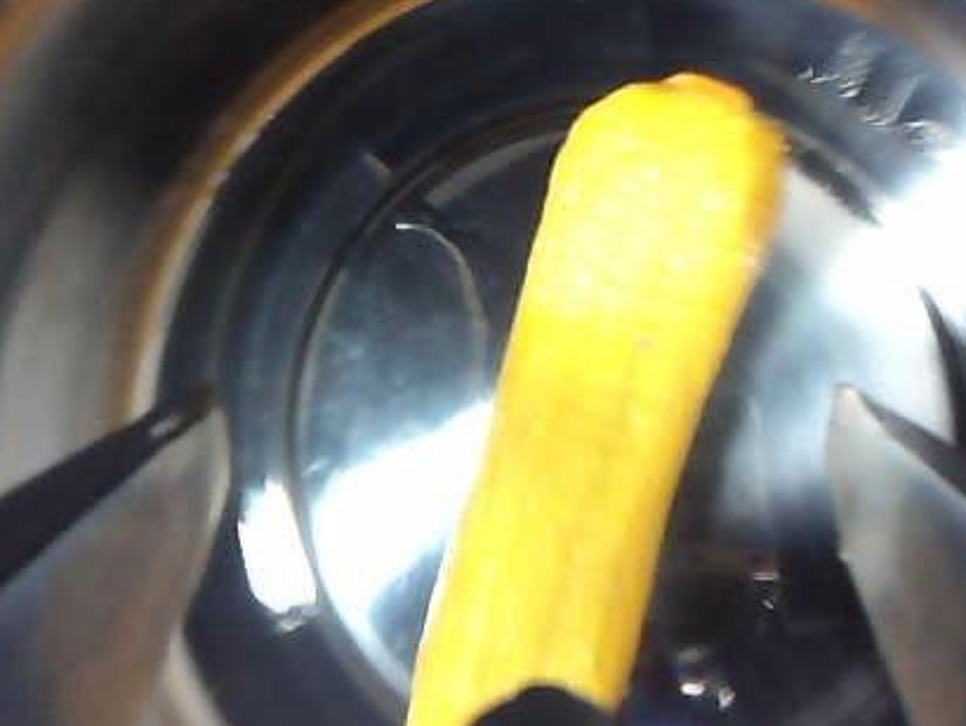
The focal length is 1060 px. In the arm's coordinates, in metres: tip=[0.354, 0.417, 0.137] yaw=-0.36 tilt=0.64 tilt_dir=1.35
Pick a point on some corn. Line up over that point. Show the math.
Corn: pixel (613, 399)
Spot straight below the gripper: (546, 426)
Gap right in the image ~ 0.010 m
Gap up in the image ~ 0.004 m
Image right, in the arm's axes = (cos(yaw), sin(yaw)) = (cos(-0.36), sin(-0.36)) = (0.936, -0.352)
Image up, in the arm's axes = (-sin(yaw), cos(yaw)) = (0.352, 0.936)
Move = gap right * image right + gap up * image up = 0.010 * (0.936, -0.352) + 0.004 * (0.352, 0.936) = (0.011, 0.000) m
New position = tip + move = (0.354, 0.417) + (0.011, 0.000) = (0.365, 0.417) m
Length of the move = sqrt(0.011**2 + 0.000**2) = 0.011 m
Already lined up (within 0.02 m)? 0.011 < 0.02, so yes
